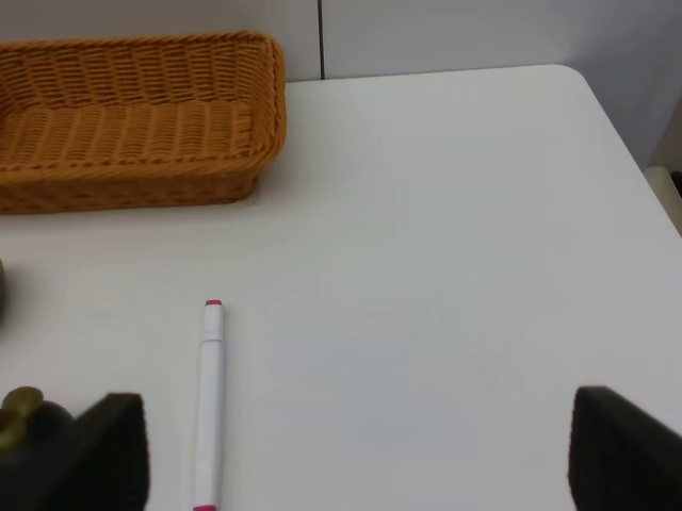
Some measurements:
In the approach direction, what's the distance between the fingertips and the marker (centimeters)? Tell me briefly.
Answer:
About 24.2 centimetres, forward only.
How far must the arm move sideways so the gripper is aligned with the marker (centimeters)? Reply in plain English.
Answer:
8.5 centimetres to the left to line up with the marker.
